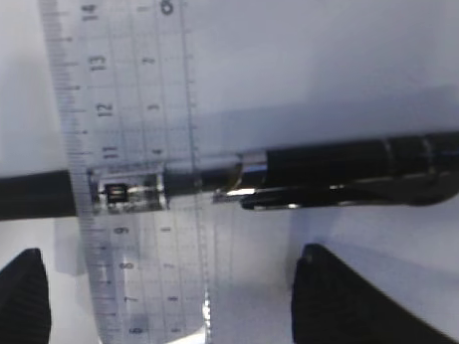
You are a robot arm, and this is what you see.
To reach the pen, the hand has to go right.
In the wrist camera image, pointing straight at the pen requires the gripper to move up.
